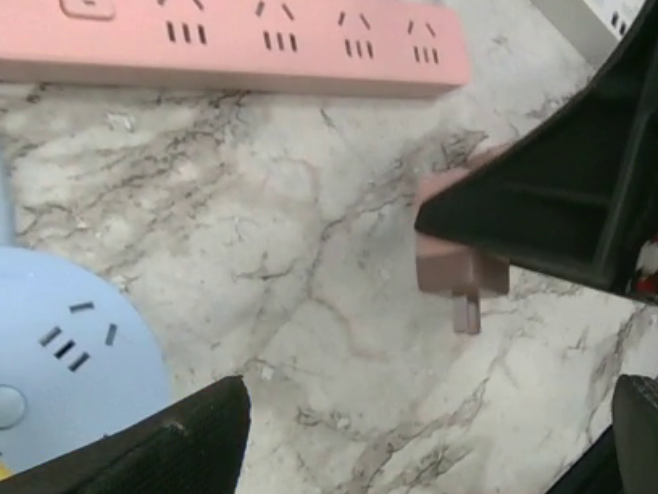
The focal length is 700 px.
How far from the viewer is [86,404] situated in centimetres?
26.1

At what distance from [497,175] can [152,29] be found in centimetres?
15.1

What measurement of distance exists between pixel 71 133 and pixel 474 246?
169 mm

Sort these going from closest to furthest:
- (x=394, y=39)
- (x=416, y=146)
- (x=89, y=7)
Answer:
1. (x=89, y=7)
2. (x=394, y=39)
3. (x=416, y=146)

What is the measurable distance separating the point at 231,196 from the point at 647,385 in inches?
9.41

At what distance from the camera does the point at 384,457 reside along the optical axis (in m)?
0.346

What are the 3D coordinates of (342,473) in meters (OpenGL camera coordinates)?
(0.007, -0.109, -0.334)

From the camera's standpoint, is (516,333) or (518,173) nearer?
(518,173)

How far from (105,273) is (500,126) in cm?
24.8

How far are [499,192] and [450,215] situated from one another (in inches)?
0.80

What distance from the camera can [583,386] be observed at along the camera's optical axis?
426mm

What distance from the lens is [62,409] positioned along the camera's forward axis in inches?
10.11

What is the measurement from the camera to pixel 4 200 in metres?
0.272

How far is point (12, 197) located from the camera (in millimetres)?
291

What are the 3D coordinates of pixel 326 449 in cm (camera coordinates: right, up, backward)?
(-0.1, -9.6, -33.2)

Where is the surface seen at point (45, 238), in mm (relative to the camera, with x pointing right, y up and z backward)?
(-106, 2, -294)

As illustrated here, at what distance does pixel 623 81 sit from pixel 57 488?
197 mm

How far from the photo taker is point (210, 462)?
0.420ft

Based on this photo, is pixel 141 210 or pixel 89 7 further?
pixel 141 210

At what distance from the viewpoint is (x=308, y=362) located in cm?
33.7

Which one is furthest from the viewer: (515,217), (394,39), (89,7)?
(394,39)

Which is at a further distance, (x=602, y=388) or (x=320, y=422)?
(x=602, y=388)

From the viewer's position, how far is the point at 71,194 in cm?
30.2
